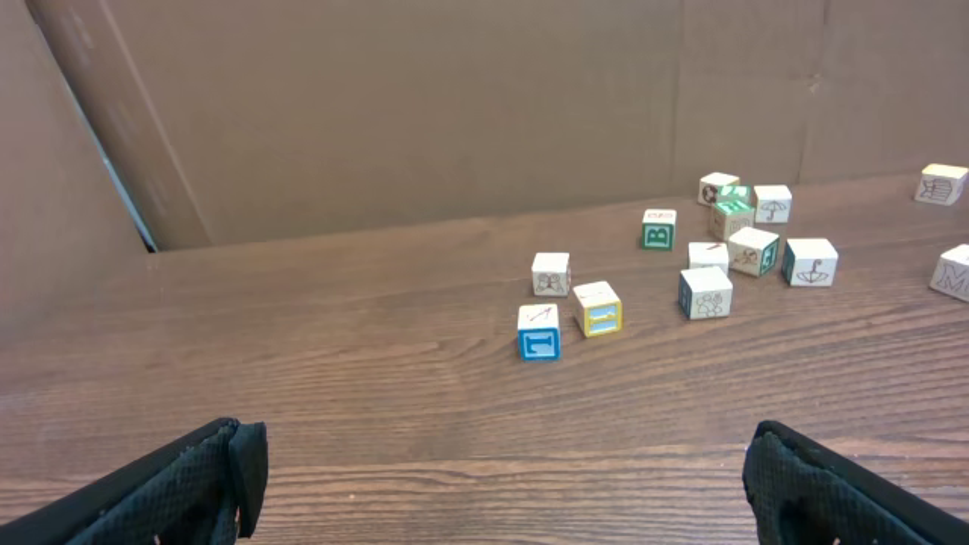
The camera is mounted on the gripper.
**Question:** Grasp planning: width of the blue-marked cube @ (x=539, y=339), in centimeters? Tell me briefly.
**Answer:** The blue-marked cube @ (x=539, y=339): about 3.0 cm.

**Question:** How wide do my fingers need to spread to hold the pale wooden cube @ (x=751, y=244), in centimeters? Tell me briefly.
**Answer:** Just about 4.2 cm.

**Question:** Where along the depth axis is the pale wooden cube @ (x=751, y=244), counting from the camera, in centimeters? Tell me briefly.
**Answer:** 41.9 cm from the camera.

